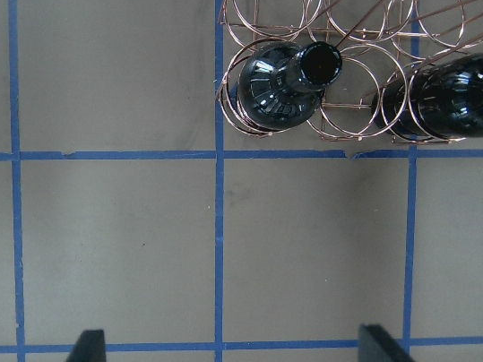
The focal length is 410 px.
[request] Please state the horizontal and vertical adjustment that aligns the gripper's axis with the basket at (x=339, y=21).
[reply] 15.6 centimeters to the right, 21.9 centimeters up
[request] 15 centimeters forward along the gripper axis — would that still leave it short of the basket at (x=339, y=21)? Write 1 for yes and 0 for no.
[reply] 1
